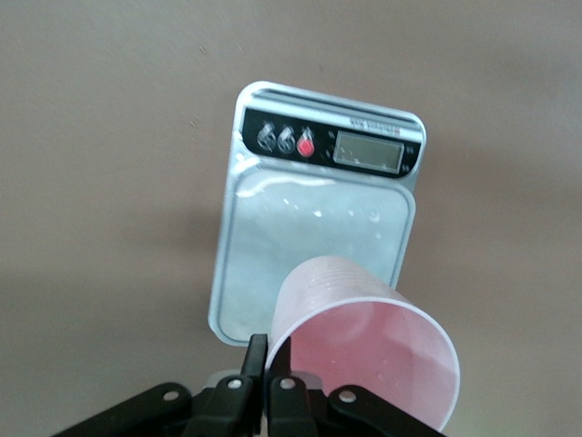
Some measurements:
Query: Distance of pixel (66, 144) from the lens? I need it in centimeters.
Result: About 25.8 cm
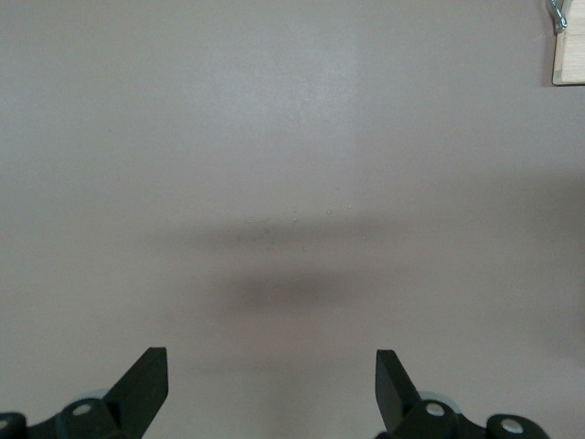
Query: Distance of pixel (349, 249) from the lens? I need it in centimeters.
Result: About 48.9 cm
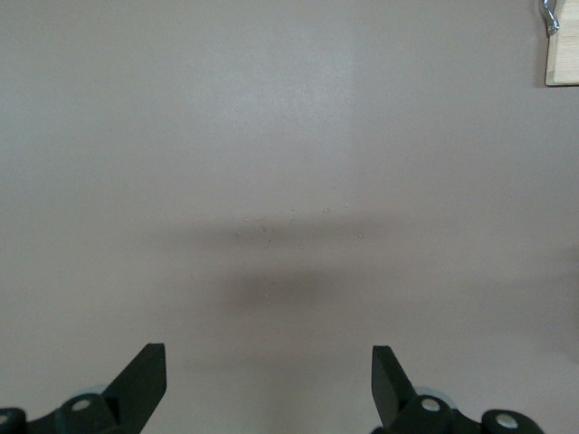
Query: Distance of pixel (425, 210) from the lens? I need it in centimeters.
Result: About 48.1 cm
